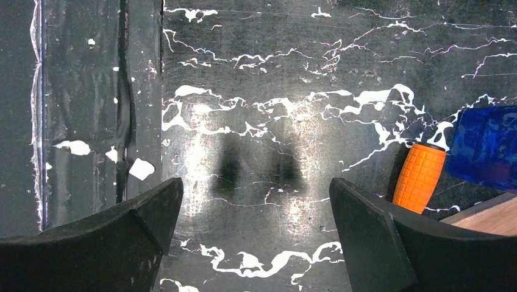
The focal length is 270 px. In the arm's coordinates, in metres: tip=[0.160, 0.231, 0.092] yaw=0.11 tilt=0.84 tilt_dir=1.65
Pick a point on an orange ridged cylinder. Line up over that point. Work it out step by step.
Orange ridged cylinder: pixel (420, 173)
Going straight down, the gripper lands at: (253, 167)
Error right in the picture ≈ 0.131 m
Error up in the picture ≈ -0.003 m
Picture right, in the arm's axes = (cos(yaw), sin(yaw)) = (cos(0.11), sin(0.11)) = (0.994, 0.110)
Picture up, in the arm's axes = (-sin(yaw), cos(yaw)) = (-0.110, 0.994)
Move = error right × picture right + error up × picture up = 0.131 × (0.994, 0.110) + (-0.003) × (-0.110, 0.994) = (0.131, 0.011) m
Goal = tip + move = (0.160, 0.231) + (0.131, 0.011) = (0.291, 0.242) m
Distance to move = √(0.131² + 0.011²) = 0.131 m
Already lined up (within 0.02 m)? 0.131 ≥ 0.02, so no
